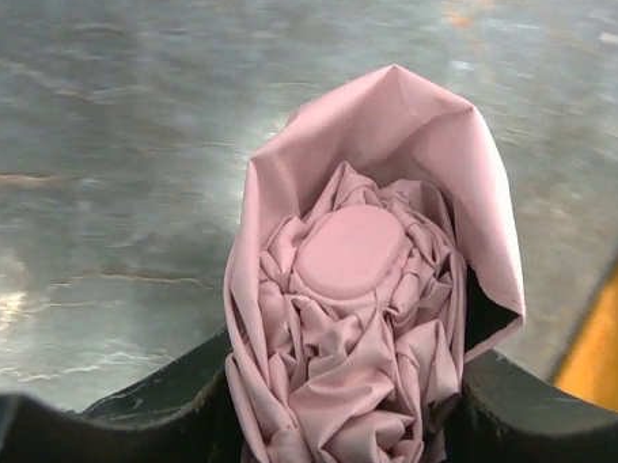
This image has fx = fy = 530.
From the viewpoint of this photo, pixel [353, 372] is 79 millimeters away.
Pixel [584, 330] is at a depth of 449 millimeters.
When pixel [332, 246] and pixel [527, 30] are compared by distance to the camera, the closer is pixel [332, 246].
The camera sees pixel [103, 164] at a depth of 162 millimeters.
Comparing pixel [416, 128] with pixel [219, 38], the object at greater depth is pixel [219, 38].
